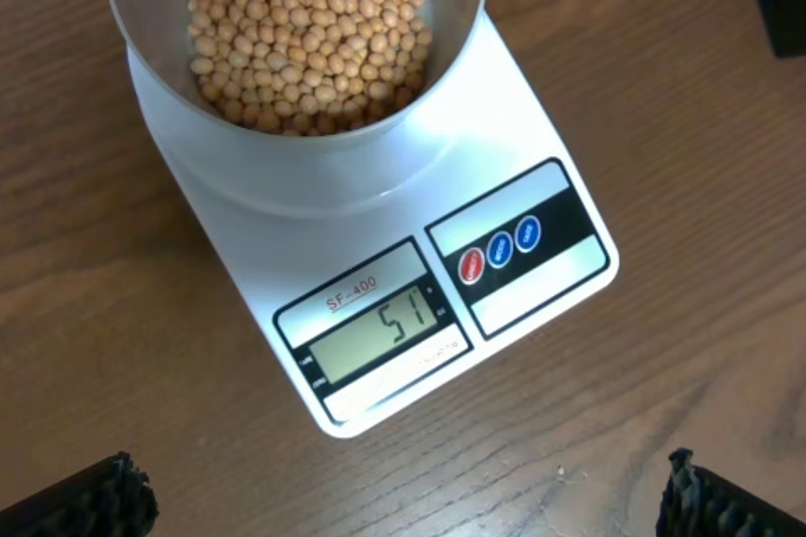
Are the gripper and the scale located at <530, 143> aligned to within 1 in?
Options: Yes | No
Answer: No
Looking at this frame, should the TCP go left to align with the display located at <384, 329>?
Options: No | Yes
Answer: Yes
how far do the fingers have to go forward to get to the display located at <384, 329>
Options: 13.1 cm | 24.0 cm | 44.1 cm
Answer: 13.1 cm
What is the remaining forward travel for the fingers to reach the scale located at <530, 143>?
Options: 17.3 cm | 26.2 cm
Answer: 17.3 cm
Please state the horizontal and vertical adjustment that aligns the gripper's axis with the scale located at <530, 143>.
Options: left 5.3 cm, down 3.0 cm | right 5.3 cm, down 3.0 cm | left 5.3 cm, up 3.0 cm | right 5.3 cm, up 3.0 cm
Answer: right 5.3 cm, up 3.0 cm
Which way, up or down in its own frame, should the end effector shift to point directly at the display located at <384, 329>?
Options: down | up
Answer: down
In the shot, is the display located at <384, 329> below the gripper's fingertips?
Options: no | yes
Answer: no
